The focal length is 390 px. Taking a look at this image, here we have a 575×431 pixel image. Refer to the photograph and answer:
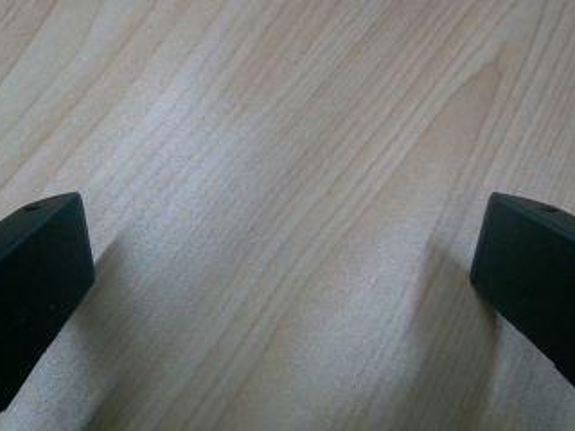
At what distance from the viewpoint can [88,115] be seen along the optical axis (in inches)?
4.28

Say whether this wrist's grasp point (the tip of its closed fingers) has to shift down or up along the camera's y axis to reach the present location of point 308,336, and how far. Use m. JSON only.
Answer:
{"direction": "down", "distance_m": 0.026}

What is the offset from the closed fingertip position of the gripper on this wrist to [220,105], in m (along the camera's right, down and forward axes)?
(-0.020, -0.035, 0.002)

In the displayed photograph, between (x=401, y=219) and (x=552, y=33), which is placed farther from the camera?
(x=552, y=33)

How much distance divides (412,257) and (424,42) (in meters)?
0.07

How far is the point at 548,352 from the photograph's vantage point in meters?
0.07

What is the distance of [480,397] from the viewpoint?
8.9cm

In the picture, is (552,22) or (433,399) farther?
(552,22)

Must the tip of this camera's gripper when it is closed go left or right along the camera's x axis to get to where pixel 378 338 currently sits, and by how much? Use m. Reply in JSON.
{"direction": "right", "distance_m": 0.020}

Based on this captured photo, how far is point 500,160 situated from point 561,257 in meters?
0.05

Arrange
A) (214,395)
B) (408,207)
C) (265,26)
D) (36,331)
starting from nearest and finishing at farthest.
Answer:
(36,331)
(214,395)
(408,207)
(265,26)

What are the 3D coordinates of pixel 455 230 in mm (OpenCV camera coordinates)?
(43, 4, 104)

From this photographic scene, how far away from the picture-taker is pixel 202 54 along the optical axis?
4.74 inches

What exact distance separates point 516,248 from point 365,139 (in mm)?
50

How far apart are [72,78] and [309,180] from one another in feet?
0.26

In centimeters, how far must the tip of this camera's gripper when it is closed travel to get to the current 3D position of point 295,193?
1.1

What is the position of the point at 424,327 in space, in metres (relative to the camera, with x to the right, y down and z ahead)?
(0.032, 0.026, 0.094)

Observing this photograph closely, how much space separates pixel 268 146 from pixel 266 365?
0.188ft

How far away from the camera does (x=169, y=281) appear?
9.3cm

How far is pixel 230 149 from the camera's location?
10.8 centimetres

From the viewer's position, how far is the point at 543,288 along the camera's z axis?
7.3 centimetres

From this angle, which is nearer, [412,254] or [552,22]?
[412,254]

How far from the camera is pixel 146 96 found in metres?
0.11

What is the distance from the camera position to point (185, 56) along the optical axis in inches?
4.71

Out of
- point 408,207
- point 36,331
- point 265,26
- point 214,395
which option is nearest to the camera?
point 36,331

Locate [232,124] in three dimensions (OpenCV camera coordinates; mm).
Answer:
(-16, -26, 111)

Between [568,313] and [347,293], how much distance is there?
1.66 inches
